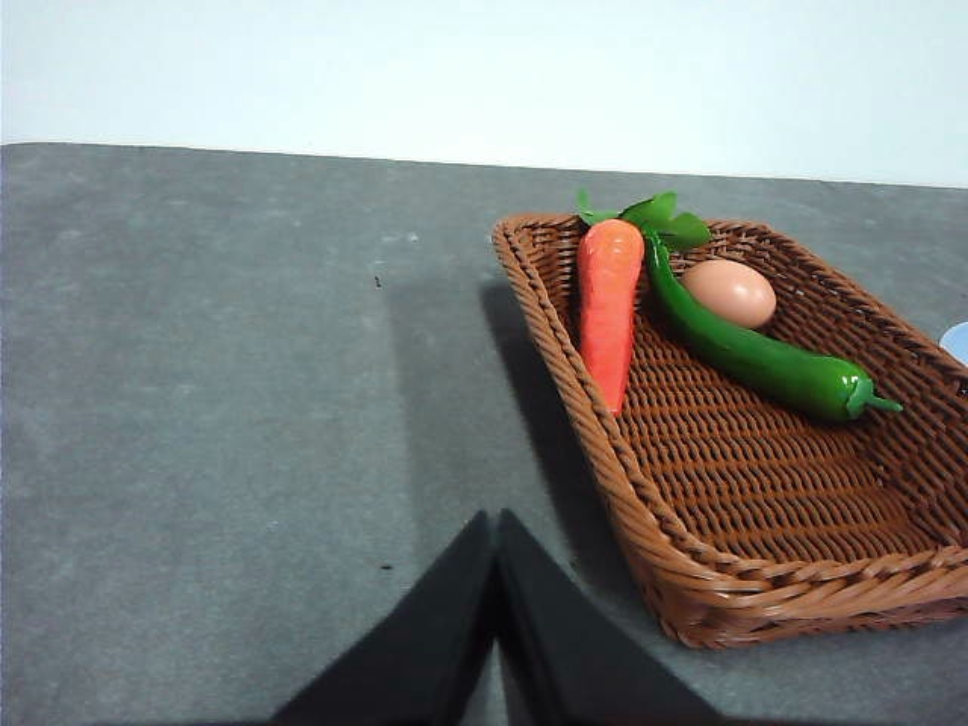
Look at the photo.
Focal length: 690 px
Operator: How big is the egg along its longest side, in centimeters? Answer in JSON.
Robot: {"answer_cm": 5.4}
Operator: At what distance from the camera does the green chili pepper appear, in centimeters? Answer in JSON.
Robot: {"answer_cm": 37.2}
Operator: Let me check the distance from the green chili pepper located at (747, 353) to the carrot located at (610, 306). Give it in centimeters. Answer in JSON.
Robot: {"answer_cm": 7.9}
